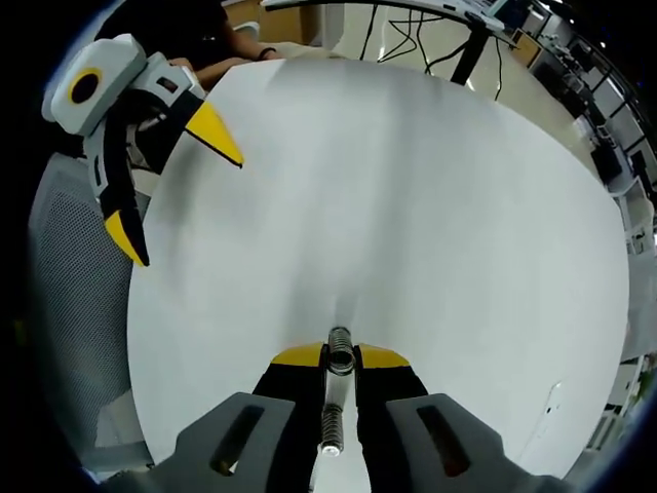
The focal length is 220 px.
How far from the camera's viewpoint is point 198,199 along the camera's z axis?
19.0 centimetres

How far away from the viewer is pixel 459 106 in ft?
0.723

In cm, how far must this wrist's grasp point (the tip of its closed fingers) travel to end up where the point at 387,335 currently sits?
5.3

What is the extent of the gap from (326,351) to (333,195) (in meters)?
0.131

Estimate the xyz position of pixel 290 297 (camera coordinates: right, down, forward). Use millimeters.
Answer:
(-38, 37, 170)

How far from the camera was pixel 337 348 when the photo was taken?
11.2 cm

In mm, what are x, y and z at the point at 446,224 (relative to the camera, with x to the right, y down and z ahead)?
(101, -25, 183)

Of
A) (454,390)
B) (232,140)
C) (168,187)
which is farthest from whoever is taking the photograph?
(168,187)

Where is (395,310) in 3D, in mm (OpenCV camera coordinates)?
(48, 48, 168)

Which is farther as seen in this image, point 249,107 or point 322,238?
point 249,107

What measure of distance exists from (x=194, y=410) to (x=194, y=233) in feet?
0.612

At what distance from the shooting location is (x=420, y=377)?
0.508 feet

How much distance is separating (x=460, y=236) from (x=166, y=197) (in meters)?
0.319

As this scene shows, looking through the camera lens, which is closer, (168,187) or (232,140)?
(232,140)

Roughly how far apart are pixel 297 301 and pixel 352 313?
1.78 inches

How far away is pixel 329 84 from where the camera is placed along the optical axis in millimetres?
224

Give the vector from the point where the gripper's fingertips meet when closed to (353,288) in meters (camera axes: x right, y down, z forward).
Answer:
(0.010, -0.033, 0.046)

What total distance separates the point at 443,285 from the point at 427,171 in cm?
11.2

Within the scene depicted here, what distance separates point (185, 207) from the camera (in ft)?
0.618

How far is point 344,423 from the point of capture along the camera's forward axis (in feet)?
0.479

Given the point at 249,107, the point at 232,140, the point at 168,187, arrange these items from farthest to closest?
the point at 249,107 > the point at 168,187 > the point at 232,140

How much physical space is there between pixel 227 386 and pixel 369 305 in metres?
0.149

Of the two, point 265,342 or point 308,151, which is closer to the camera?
point 265,342

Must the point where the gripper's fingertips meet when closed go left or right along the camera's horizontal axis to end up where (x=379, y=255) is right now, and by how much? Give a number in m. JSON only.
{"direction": "right", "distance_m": 0.031}

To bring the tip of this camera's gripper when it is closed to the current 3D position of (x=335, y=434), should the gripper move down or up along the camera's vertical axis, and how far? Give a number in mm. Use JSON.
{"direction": "down", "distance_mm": 59}

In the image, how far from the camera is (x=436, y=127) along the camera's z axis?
208mm

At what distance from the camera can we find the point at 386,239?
180 mm
